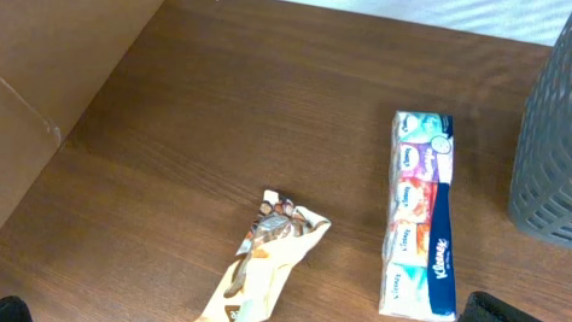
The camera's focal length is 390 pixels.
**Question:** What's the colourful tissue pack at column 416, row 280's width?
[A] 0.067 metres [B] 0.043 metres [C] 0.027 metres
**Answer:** A

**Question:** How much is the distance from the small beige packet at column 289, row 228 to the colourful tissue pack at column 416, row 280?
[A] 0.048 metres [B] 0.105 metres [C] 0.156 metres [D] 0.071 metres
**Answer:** C

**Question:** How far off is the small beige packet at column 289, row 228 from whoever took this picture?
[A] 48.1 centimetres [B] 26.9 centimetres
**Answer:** A

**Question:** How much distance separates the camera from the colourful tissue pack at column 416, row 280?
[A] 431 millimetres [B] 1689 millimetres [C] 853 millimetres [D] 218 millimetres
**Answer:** A

